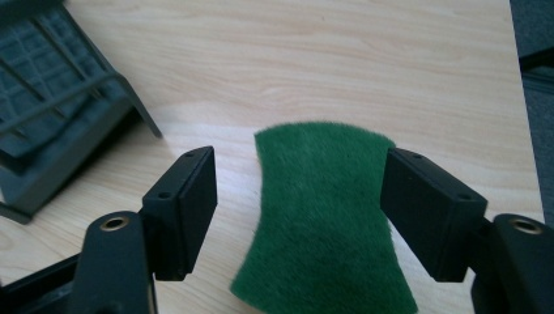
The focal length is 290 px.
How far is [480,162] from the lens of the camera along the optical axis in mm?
172

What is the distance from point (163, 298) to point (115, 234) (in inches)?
3.93

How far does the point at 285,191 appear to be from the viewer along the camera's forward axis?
16.3cm

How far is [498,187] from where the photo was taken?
163 millimetres

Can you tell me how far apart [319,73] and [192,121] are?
10.2cm

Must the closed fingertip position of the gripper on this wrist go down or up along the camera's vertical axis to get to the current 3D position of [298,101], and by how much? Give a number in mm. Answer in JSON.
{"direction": "up", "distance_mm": 46}

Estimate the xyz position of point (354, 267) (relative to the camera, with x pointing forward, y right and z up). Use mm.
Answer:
(138, 38, -54)

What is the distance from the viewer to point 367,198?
6.17 inches

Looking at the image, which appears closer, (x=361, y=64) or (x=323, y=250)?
(x=323, y=250)

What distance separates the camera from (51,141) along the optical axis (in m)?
0.161

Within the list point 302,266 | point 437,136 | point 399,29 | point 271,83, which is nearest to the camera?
point 302,266

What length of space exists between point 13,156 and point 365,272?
199 mm

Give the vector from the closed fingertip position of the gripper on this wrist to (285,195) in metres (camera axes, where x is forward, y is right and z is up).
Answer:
(0.050, -0.004, -0.016)

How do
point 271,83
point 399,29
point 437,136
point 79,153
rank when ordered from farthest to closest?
1. point 399,29
2. point 271,83
3. point 437,136
4. point 79,153

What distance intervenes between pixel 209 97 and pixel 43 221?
12.9 cm

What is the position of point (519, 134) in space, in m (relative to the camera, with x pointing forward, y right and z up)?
(0.181, 0.156, 0.015)

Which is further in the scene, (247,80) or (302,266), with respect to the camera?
(247,80)

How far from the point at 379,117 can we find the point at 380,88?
0.090ft

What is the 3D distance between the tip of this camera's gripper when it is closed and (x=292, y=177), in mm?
54

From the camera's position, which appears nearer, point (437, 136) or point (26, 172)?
point (26, 172)

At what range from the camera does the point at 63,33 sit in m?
0.193

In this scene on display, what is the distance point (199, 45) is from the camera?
0.246 m

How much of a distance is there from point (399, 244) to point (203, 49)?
210 millimetres

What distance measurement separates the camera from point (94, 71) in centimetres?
16.3

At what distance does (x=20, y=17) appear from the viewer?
4.17 inches

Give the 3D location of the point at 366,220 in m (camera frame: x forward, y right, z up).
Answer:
(0.147, 0.047, -0.033)

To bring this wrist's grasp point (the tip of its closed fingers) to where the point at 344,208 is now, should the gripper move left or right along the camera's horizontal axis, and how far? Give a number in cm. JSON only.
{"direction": "right", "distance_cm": 2.7}
